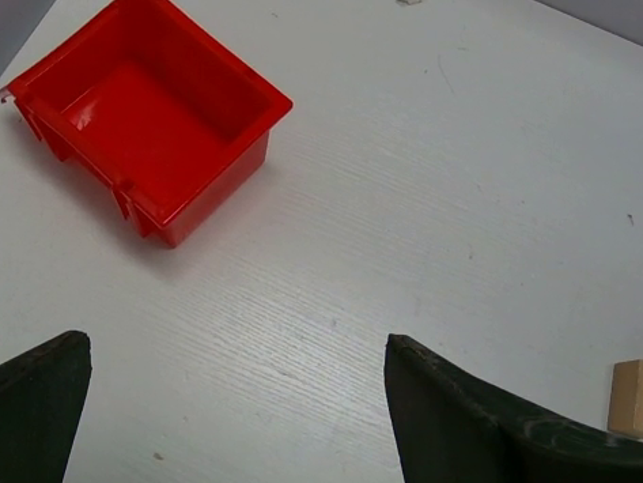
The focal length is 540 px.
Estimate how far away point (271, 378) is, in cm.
37.4
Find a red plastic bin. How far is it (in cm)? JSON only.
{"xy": [142, 97], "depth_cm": 42.4}
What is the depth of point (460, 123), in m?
0.438
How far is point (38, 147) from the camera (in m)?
0.412
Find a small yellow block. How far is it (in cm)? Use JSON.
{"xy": [639, 410], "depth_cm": 35.8}
